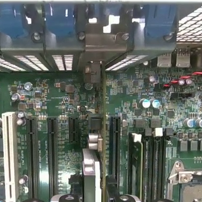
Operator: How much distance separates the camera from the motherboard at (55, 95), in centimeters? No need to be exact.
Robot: 20 cm.
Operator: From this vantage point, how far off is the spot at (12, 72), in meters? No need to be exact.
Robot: 0.20 m.
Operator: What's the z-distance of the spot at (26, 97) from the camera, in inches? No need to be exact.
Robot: 8 in.
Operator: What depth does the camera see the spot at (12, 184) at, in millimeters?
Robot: 189 mm.
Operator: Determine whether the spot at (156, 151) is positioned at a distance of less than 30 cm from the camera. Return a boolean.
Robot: True
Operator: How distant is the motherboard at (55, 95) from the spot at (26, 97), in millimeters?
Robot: 28 mm.
